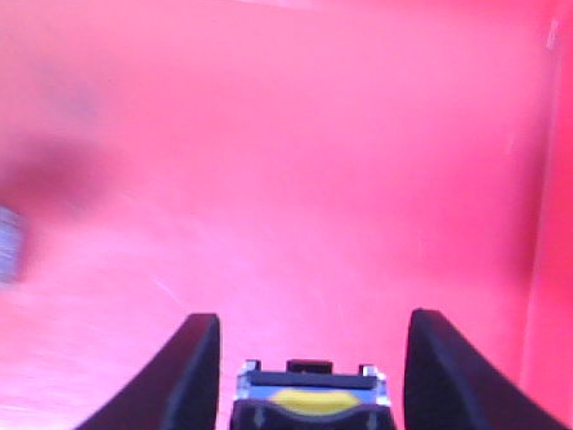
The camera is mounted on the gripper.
What is the direct line distance between the spot at (107, 426) and the spot at (189, 102) (cm)? -> About 21.3 centimetres.
Say the depth of the spot at (505, 328). (in cm) -> About 25.9 centimetres.
Between the spot at (473, 125) and the spot at (107, 426), what's closest to the camera? -> The spot at (107, 426).
If you measured from the camera, would the spot at (484, 363) or the spot at (496, 301) be closer? -> The spot at (484, 363).
